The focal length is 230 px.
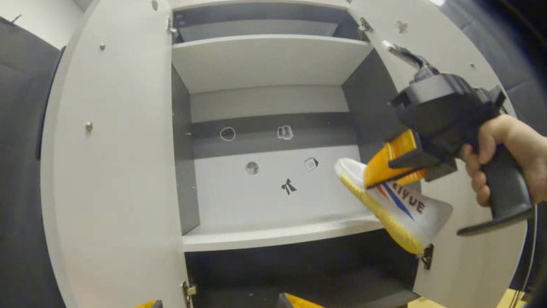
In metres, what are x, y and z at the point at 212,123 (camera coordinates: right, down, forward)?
(-0.187, -0.113, 0.698)

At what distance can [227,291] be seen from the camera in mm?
482

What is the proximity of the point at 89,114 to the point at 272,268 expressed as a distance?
0.628 meters

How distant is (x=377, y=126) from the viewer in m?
0.625

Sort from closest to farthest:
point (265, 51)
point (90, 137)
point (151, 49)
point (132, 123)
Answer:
point (90, 137) < point (132, 123) < point (151, 49) < point (265, 51)

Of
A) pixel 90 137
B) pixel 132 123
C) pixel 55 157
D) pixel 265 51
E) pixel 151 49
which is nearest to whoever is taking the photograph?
pixel 55 157

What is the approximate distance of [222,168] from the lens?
26.48 inches

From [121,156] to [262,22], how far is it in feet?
2.591

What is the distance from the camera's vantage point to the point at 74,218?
0.108 metres

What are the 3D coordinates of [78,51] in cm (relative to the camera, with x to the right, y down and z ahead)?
(-15.8, -11.5, 12.9)

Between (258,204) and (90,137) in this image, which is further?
(258,204)

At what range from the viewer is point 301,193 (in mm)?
702

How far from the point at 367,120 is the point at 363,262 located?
19.55 inches

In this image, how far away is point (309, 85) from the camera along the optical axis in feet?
2.646

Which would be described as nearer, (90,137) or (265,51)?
(90,137)

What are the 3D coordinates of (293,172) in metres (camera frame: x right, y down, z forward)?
(0.063, 0.064, 0.710)

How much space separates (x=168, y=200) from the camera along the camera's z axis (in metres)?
0.336

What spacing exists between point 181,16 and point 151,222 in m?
0.759

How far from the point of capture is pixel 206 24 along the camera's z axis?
0.689 meters

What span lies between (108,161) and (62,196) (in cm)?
8.0

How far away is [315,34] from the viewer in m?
0.834

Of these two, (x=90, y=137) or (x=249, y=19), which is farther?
(x=249, y=19)

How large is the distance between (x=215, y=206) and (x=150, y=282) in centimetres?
44.8
